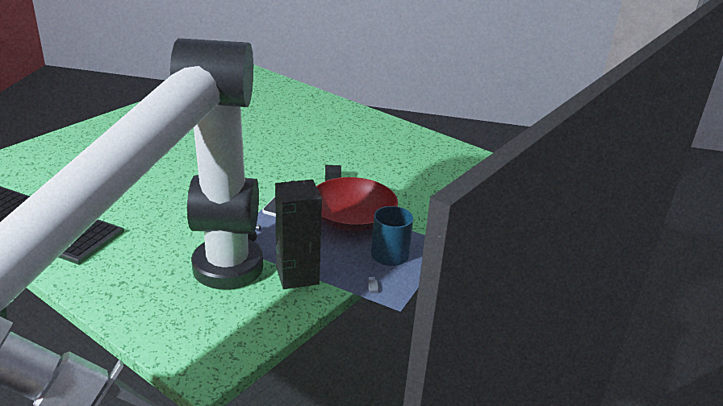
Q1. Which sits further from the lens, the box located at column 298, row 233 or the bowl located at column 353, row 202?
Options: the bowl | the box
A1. the bowl

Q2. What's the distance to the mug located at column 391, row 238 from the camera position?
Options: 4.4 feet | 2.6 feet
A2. 4.4 feet

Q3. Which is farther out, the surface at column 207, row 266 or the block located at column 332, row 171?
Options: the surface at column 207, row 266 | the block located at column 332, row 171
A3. the block located at column 332, row 171

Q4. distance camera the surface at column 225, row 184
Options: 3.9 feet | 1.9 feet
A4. 3.9 feet

